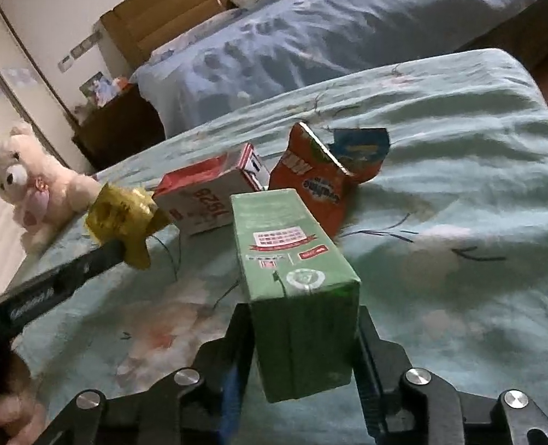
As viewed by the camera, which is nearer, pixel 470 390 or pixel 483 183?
pixel 470 390

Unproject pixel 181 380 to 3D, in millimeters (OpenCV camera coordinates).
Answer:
(-24, 39, 76)

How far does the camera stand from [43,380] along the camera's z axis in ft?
0.794

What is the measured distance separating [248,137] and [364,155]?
0.181m

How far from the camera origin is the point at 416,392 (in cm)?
7.0

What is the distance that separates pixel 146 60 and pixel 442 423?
2.472m

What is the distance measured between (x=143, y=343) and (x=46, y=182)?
41.4 centimetres

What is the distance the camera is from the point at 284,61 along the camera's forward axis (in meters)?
0.522

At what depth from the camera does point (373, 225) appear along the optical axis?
0.185 metres

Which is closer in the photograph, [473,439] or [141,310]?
[473,439]

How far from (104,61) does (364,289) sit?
247.6cm

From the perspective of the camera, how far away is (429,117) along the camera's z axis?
228mm

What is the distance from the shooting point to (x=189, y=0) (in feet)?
6.482

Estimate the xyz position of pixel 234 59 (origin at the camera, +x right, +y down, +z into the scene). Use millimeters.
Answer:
(-72, -283, 537)

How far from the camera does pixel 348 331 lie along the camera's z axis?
3.73 inches

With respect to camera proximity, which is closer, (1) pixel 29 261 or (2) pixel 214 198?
(2) pixel 214 198

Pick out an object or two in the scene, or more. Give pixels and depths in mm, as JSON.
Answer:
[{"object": "bed", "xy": [482, 234], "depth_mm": 137}, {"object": "green carton", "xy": [296, 289], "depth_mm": 90}]

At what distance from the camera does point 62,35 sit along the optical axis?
174.9 cm
